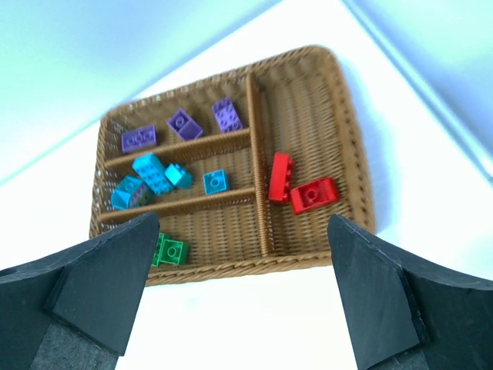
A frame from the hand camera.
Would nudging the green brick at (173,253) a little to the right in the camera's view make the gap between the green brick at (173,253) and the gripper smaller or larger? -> smaller
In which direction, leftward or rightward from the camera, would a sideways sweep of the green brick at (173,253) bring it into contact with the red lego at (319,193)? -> rightward
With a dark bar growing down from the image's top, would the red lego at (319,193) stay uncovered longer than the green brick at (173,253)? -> no
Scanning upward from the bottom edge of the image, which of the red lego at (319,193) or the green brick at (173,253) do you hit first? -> the green brick
